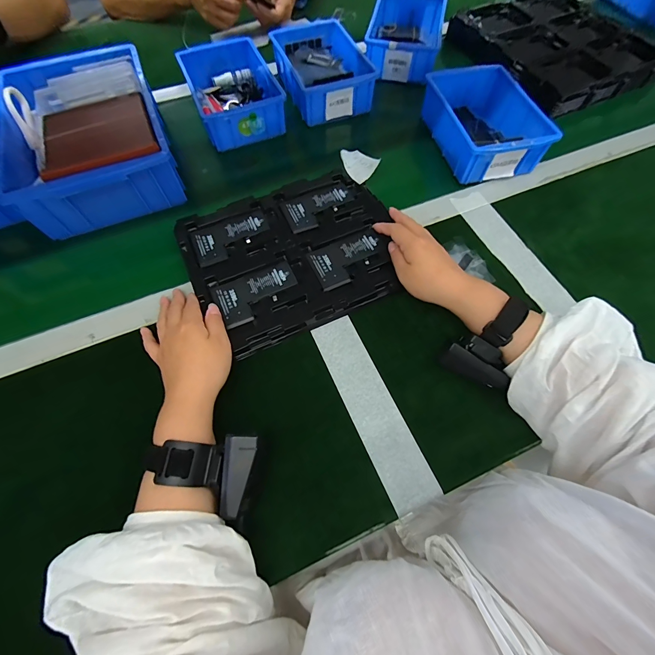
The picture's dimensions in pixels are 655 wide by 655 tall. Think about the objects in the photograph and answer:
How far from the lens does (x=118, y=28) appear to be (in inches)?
26.43

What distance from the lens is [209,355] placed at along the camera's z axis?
319mm

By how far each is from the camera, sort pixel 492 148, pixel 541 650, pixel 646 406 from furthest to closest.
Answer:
pixel 492 148 → pixel 646 406 → pixel 541 650

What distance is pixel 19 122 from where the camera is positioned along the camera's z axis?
460 millimetres

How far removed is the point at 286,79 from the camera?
56.6 centimetres

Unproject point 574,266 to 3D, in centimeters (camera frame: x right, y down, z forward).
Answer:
(33.5, -8.3, 42.8)

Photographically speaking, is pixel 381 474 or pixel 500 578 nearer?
pixel 500 578

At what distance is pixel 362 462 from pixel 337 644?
143 millimetres

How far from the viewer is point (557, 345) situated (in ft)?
0.985

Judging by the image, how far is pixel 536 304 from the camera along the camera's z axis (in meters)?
0.398

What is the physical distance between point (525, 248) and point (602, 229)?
128mm

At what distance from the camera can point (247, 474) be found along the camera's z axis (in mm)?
277

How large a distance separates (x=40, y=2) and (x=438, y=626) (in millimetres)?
1138

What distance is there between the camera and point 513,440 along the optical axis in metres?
0.329

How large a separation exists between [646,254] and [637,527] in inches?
15.84

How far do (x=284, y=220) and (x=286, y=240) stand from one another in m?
0.036

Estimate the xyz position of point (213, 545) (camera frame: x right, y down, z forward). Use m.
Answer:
(-0.091, 0.174, 0.252)

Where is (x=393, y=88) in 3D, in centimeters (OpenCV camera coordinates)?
(12.8, -46.5, 61.3)

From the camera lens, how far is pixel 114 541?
223 mm

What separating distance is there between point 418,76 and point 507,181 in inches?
11.17

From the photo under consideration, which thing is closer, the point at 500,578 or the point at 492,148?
the point at 500,578

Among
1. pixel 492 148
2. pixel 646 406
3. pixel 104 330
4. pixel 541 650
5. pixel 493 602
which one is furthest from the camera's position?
pixel 492 148

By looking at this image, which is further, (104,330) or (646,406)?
(104,330)
